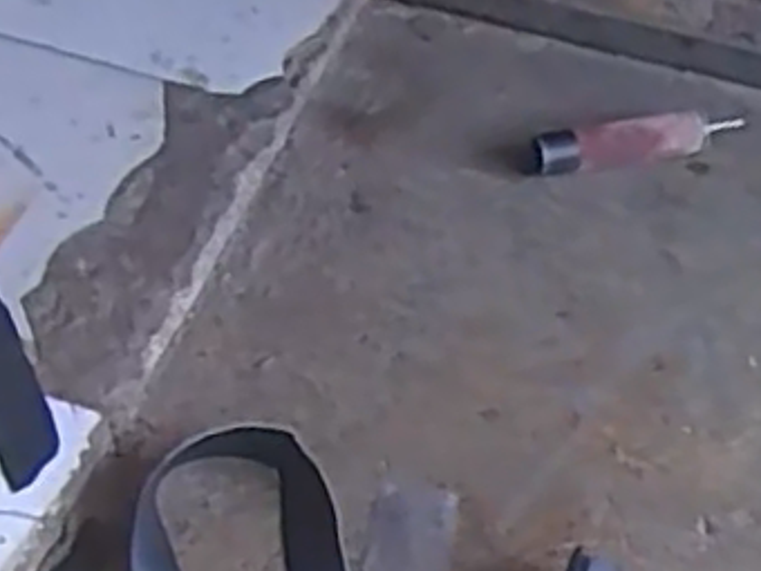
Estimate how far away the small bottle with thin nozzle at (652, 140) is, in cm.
100.0
